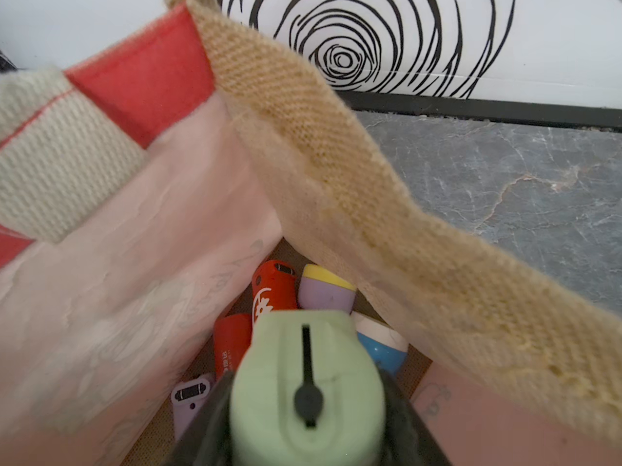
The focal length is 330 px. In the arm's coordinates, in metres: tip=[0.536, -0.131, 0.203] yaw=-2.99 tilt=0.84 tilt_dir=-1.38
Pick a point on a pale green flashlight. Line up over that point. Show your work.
Pale green flashlight: pixel (300, 447)
Where the gripper would land: (307, 380)
Offset right in the image ~ 0.000 m
Offset up in the image ~ -0.008 m
Image right, in the arm's axes = (cos(yaw), sin(yaw)) = (cos(-2.99), sin(-2.99)) = (-0.989, -0.151)
Image up, in the arm's axes = (-sin(yaw), cos(yaw)) = (0.151, -0.989)
Move = offset right * image right + offset up * image up = 0.000 * (-0.989, -0.151) + (-0.008) * (0.151, -0.989) = (-0.001, 0.008) m
New position = tip + move = (0.536, -0.131) + (-0.001, 0.008) = (0.535, -0.123) m
Distance to move = sqrt((-0.001)**2 + 0.008**2) = 0.008 m
Lined up before moving (within 0.02 m)? 0.008 < 0.02, so yes
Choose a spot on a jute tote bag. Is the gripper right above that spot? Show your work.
Jute tote bag: pixel (349, 142)
Where the gripper would land: (307, 380)
Offset right in the image ~ 0.011 m
Offset up in the image ~ 0.051 m
Image right, in the arm's axes = (cos(yaw), sin(yaw)) = (cos(-2.99), sin(-2.99)) = (-0.989, -0.151)
Image up, in the arm's axes = (-sin(yaw), cos(yaw)) = (0.151, -0.989)
Move = offset right * image right + offset up * image up = 0.011 * (-0.989, -0.151) + 0.051 * (0.151, -0.989) = (-0.003, -0.052) m
New position = tip + move = (0.536, -0.131) + (-0.003, -0.052) = (0.533, -0.183) m
Distance to move = sqrt((-0.003)**2 + (-0.052)**2) = 0.052 m
Lined up (within 0.02 m)? 0.052 >= 0.02, so no
